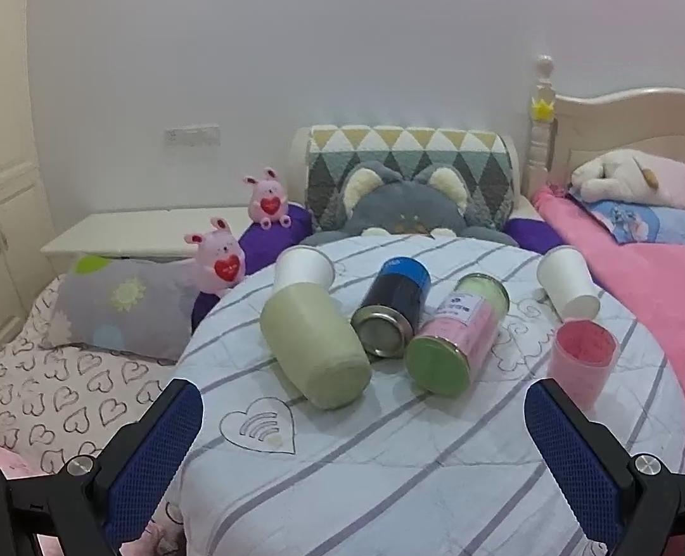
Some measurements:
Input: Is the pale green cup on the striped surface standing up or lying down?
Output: The pale green cup is lying on its side.
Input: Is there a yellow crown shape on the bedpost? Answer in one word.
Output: Yes
Input: What's the camera depth reading for the heart-print bed at (x=53, y=392), in millimeters? A rough figure will do.
Output: 834
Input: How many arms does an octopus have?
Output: An octopus has eight arms.
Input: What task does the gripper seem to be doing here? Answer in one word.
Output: Grasping
